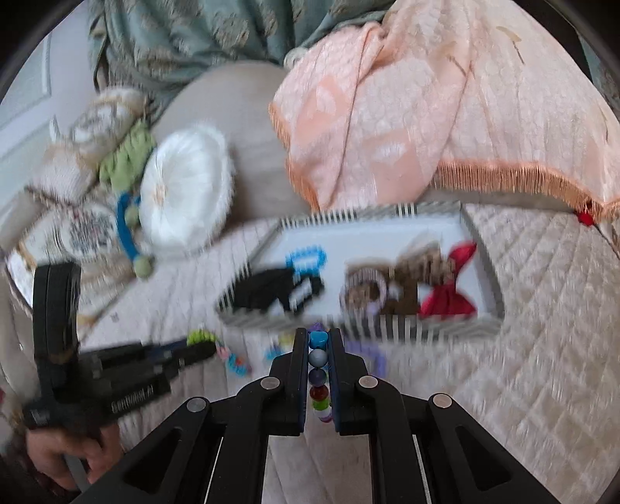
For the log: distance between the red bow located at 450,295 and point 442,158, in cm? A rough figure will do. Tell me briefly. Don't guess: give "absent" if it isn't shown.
They're about 27 cm apart.

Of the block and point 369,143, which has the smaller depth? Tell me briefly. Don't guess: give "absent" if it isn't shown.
absent

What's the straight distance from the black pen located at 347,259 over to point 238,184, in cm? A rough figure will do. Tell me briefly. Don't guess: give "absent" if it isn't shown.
absent

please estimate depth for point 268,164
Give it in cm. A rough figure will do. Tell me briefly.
The depth is 54 cm.

